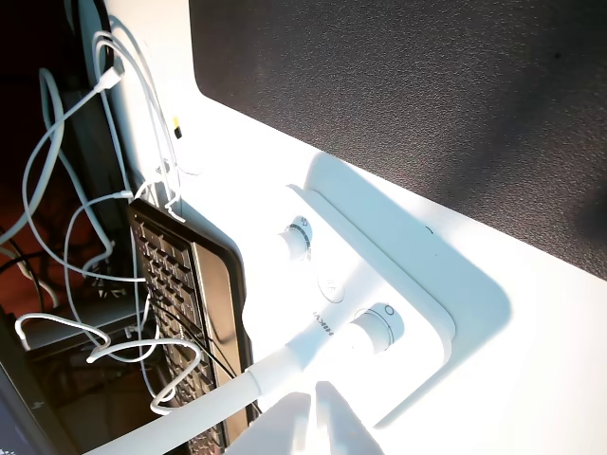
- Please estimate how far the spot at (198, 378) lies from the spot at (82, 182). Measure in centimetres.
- 19.3 cm
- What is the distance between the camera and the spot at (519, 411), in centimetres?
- 9.1 cm
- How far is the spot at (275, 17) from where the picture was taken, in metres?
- 0.114 m
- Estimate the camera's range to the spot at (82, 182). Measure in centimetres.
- 30.8 cm
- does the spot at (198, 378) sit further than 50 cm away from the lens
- no
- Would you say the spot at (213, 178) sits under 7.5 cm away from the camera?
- no
